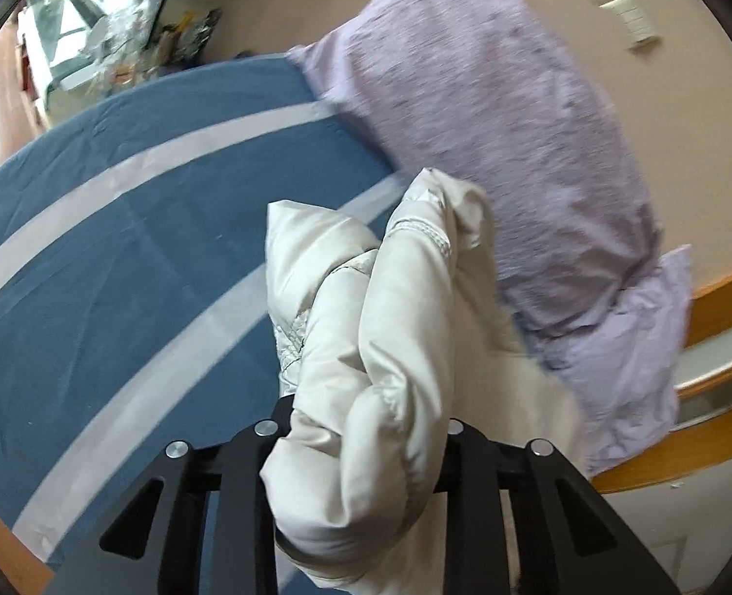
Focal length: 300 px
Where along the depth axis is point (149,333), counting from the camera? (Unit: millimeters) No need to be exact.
around 132 mm
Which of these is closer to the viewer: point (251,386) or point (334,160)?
point (251,386)
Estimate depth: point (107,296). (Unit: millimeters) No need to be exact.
around 120 mm
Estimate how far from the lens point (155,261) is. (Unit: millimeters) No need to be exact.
around 144 mm
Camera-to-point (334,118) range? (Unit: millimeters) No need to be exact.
around 303 mm
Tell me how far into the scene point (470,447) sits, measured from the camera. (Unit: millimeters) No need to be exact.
around 72 mm
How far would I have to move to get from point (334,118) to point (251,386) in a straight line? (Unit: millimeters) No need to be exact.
around 294 mm
